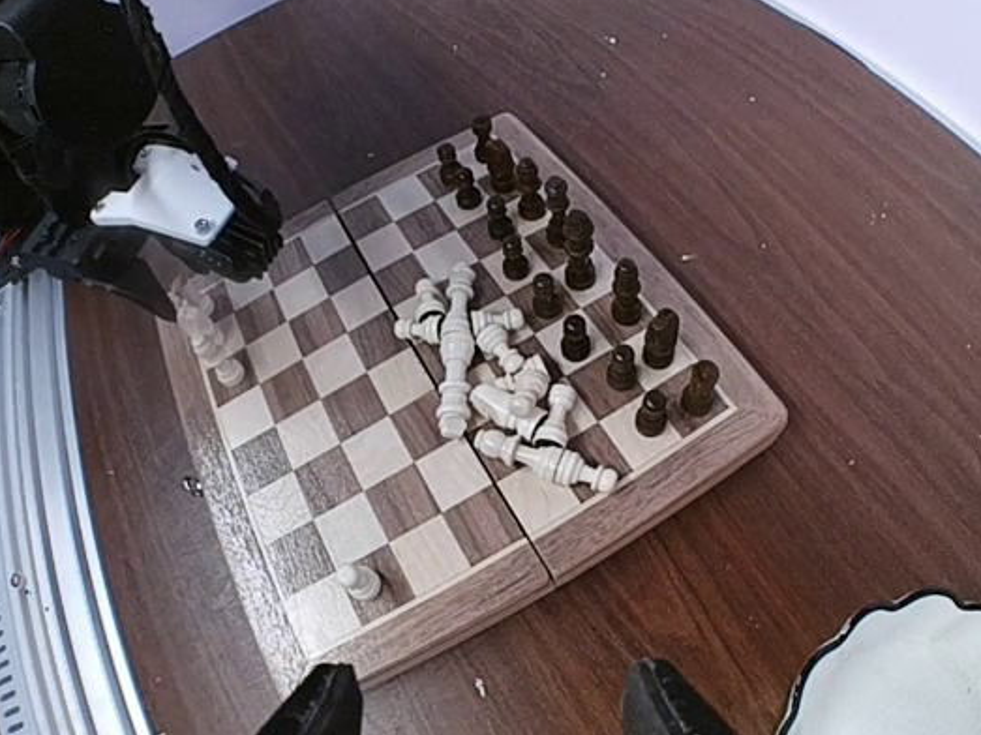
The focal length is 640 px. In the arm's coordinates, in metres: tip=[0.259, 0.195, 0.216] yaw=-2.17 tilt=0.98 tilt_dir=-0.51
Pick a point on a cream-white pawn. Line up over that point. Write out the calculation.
Cream-white pawn: at (558, 464)
Where the gripper would land: (552, 706)
Gap right in the picture ≈ 0.009 m
Gap up in the picture ≈ 0.108 m
Picture right, in the arm's axes = (cos(yaw), sin(yaw)) = (cos(-2.17), sin(-2.17)) = (-0.564, -0.826)
Picture up, in the arm's axes = (-sin(yaw), cos(yaw)) = (0.826, -0.564)
Move = gap right · picture right + gap up · picture up = 0.009 · (-0.564, -0.826) + 0.108 · (0.826, -0.564) = (0.084, -0.068) m
Target = tip + move = (0.259, 0.195) + (0.084, -0.068) = (0.343, 0.127) m
Length of the move = √(0.084² + (-0.068)²) = 0.108 m
Lined up before moving (within 0.02 m)? 0.108 ≥ 0.02, so no
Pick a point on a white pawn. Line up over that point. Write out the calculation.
White pawn: at (357, 580)
Where the gripper would land: (552, 706)
Gap right in the picture ≈ -0.082 m
Gap up in the picture ≈ 0.056 m
Picture right, in the arm's axes = (cos(yaw), sin(yaw)) = (cos(-2.17), sin(-2.17)) = (-0.564, -0.826)
Picture up, in the arm's axes = (-sin(yaw), cos(yaw)) = (0.826, -0.564)
Move = gap right · picture right + gap up · picture up = -0.082 · (-0.564, -0.826) + 0.056 · (0.826, -0.564) = (0.093, 0.036) m
Target = tip + move = (0.259, 0.195) + (0.093, 0.036) = (0.352, 0.231) m
Length of the move = √(0.093² + 0.036²) = 0.100 m
Lined up before moving (within 0.02 m)? 0.100 ≥ 0.02, so no
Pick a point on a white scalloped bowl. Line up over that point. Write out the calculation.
White scalloped bowl: at (912, 715)
Where the gripper would land: (552, 706)
Gap right in the picture ≈ 0.174 m
Gap up in the picture ≈ -0.031 m
Picture right, in the arm's axes = (cos(yaw), sin(yaw)) = (cos(-2.17), sin(-2.17)) = (-0.564, -0.826)
Picture up, in the arm's axes = (-sin(yaw), cos(yaw)) = (0.826, -0.564)
Move = gap right · picture right + gap up · picture up = 0.174 · (-0.564, -0.826) + (-0.031) · (0.826, -0.564) = (-0.124, -0.126) m
Target = tip + move = (0.259, 0.195) + (-0.124, -0.126) = (0.135, 0.069) m
Length of the move = √((-0.124)² + (-0.126)²) = 0.177 m
Lined up before moving (within 0.02 m)? 0.177 ≥ 0.02, so no
